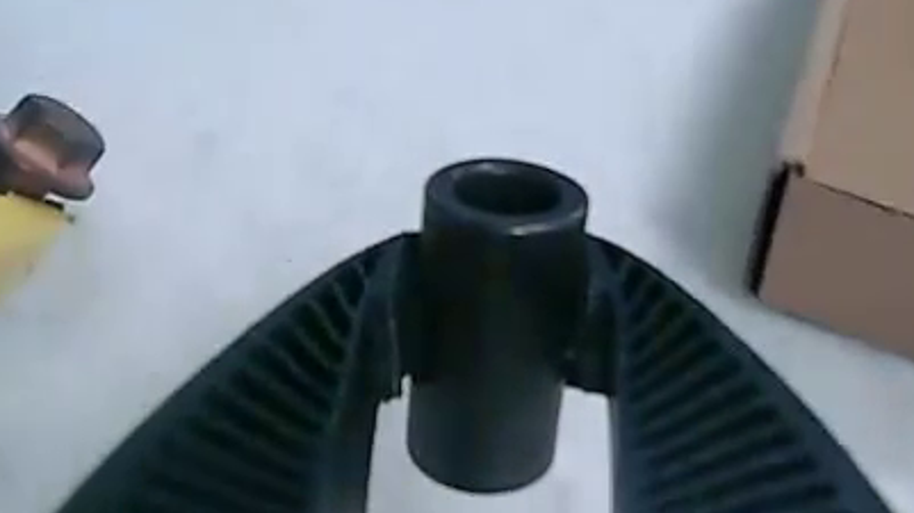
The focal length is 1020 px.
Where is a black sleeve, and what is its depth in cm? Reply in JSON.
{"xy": [498, 322], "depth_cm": 12.1}
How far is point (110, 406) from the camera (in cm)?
20.6
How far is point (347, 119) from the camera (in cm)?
26.3
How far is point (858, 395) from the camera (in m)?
0.206
